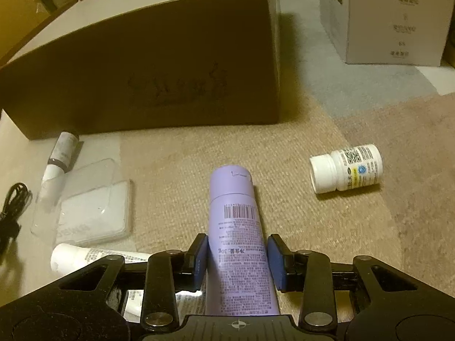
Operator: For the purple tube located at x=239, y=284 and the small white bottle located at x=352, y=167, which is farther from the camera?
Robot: The small white bottle is farther.
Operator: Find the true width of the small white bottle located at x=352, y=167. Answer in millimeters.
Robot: Approximately 26 mm.
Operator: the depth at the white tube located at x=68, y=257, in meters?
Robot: 0.154 m, roughly.
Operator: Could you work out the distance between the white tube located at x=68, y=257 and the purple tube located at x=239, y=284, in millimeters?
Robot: Looks like 125 mm.
